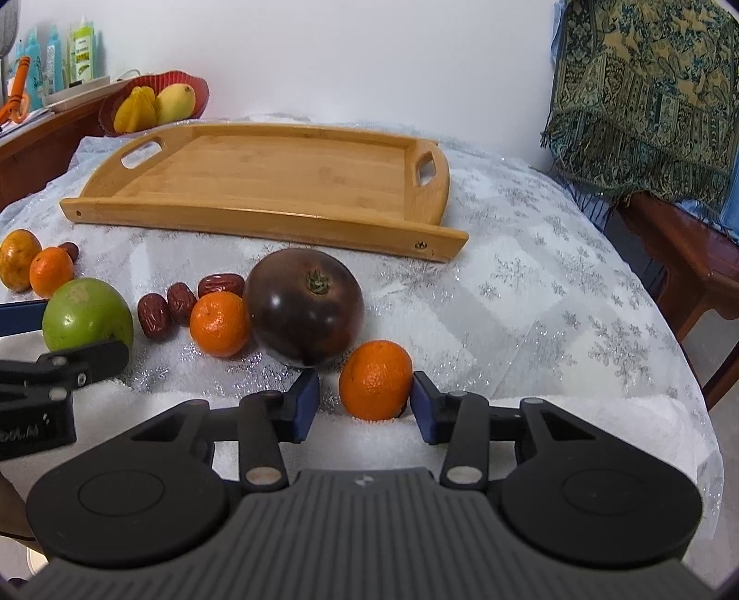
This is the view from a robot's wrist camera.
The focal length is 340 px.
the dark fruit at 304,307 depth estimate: 158 mm
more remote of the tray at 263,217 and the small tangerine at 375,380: The tray
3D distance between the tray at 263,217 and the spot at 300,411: 171 mm
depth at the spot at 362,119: 689 mm
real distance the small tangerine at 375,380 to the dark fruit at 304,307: 47 mm
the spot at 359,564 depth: 37 mm
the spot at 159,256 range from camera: 233 mm
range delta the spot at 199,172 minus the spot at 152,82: -195 mm
